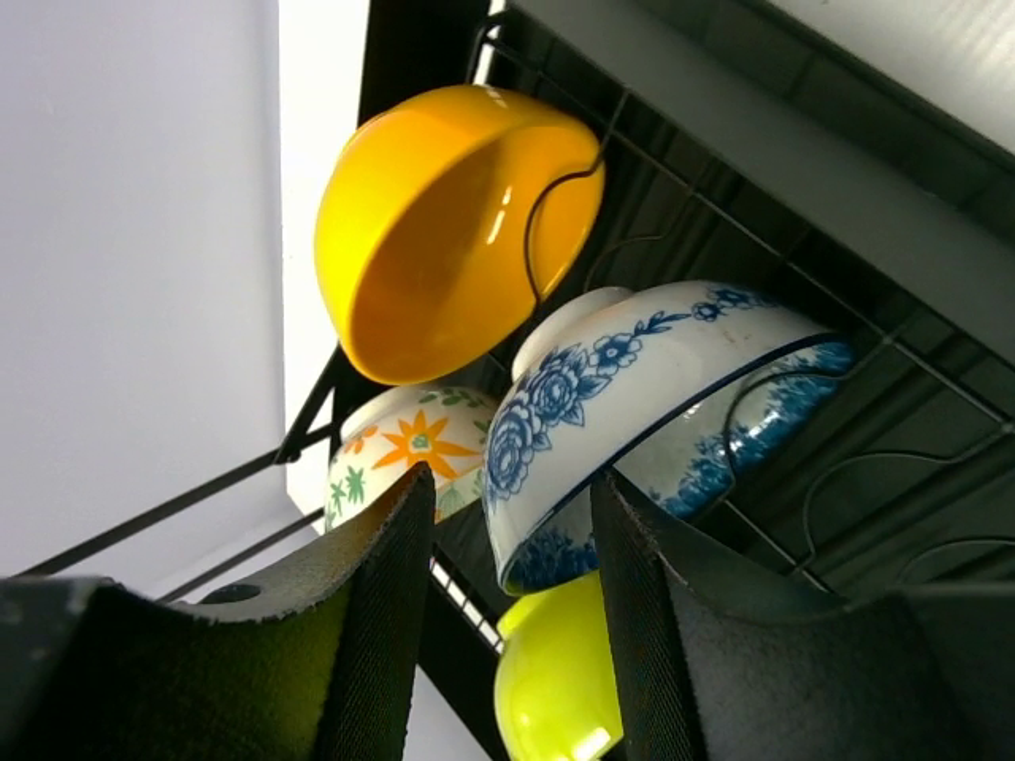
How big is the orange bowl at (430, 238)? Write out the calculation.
Real size ≈ 10.3 cm
Opposite edges: (372, 379), (515, 94)
Apparent size = √((515 − 372)² + (379 − 94)²) = 319 px
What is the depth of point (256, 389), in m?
0.67
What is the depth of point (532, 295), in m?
0.26
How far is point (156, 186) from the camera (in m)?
0.44
